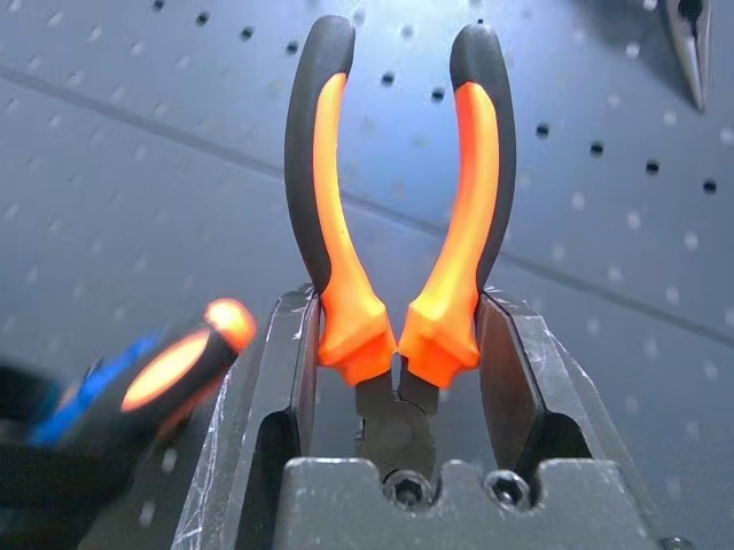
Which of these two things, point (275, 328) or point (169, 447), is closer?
point (275, 328)

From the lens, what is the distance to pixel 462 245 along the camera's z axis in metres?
0.10

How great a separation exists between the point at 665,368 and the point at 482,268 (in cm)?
14.1

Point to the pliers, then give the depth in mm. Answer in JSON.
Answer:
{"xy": [469, 212], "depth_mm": 95}

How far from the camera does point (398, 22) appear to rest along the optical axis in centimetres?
23.6

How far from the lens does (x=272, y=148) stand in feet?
0.72

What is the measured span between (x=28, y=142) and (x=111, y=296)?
3.81 inches

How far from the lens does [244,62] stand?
0.23 m

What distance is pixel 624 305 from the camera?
0.637 ft

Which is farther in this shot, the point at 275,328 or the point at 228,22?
the point at 228,22

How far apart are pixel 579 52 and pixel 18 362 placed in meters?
0.31

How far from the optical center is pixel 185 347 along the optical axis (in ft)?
0.50

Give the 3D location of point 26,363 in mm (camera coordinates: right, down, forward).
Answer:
(-158, 44, 214)

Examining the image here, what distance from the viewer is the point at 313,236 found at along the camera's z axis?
0.09m

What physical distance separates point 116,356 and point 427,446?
0.559 feet

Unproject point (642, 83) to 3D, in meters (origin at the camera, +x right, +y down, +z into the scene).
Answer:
(0.137, -0.091, 0.219)

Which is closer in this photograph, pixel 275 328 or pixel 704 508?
pixel 275 328

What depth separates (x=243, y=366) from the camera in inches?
3.05
